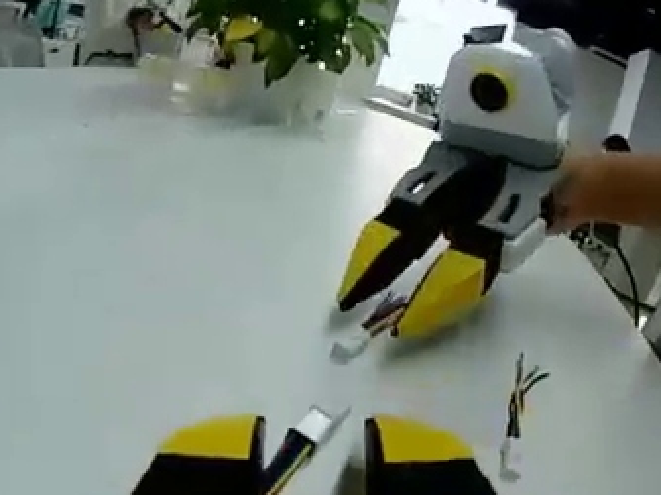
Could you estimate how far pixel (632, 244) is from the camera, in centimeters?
Roughly 293.3 centimeters.
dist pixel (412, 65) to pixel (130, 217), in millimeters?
That's roughly 5453 millimeters.
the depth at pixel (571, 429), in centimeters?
I'd estimate 16.2 centimeters.
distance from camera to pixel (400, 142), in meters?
That's 0.938 meters.
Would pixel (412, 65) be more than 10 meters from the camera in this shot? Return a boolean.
False
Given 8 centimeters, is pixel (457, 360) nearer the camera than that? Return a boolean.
False
